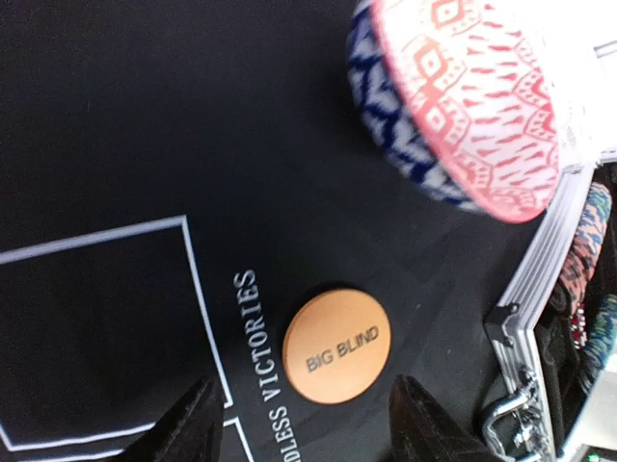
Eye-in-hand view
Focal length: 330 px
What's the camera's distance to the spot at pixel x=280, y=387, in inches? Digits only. 4.6
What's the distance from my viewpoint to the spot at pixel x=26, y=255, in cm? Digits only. 8.1
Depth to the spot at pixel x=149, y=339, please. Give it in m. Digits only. 0.098
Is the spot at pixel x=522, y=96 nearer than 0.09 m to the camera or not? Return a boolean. False
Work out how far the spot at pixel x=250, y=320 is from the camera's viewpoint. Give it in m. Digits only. 0.114
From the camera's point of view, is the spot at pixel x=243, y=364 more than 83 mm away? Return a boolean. True
